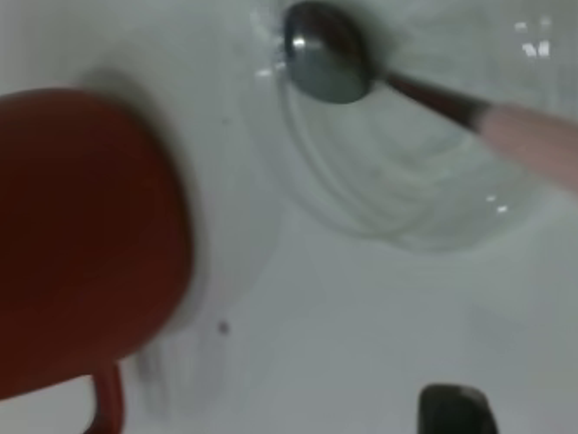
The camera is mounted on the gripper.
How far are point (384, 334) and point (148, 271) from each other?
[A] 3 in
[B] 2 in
A
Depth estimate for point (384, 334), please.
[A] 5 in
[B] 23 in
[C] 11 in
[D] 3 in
C
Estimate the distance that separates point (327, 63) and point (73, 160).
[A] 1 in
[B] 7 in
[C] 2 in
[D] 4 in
D
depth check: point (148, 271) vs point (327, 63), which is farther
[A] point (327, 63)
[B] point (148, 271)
B
